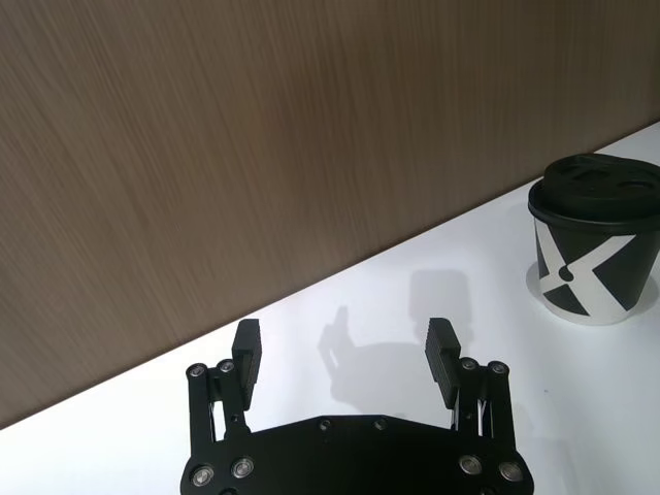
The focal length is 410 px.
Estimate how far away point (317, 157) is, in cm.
37.2
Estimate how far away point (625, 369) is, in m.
0.25
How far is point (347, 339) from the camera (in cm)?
33.6
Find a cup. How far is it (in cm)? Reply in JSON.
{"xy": [594, 203], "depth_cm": 24.8}
